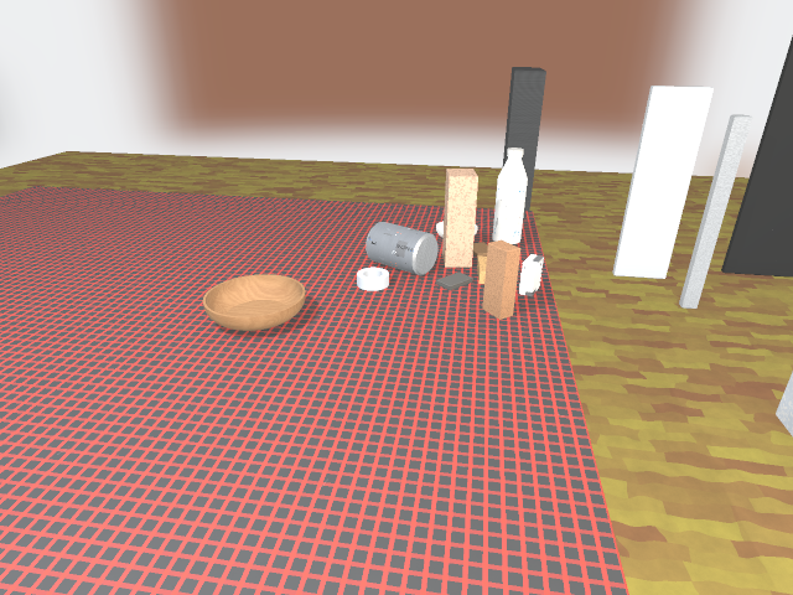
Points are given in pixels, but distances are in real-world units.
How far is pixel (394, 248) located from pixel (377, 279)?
0.074 m
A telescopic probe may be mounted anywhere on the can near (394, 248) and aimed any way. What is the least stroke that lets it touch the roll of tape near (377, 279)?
0.025 m
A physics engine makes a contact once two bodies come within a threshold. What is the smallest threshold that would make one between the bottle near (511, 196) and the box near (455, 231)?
0.097 m
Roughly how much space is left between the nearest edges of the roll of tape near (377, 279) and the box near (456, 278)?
0.079 m
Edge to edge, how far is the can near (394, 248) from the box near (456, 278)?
0.036 m
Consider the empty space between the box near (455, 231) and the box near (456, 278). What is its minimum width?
0.039 m
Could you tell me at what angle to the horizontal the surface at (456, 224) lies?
90 deg
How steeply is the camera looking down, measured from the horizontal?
26 deg
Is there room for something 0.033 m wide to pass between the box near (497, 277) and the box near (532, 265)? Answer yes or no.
yes
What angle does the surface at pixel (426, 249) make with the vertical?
0 deg
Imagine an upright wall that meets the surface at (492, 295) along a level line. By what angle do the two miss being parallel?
0 deg
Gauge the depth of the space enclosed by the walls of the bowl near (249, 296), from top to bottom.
0.032 m
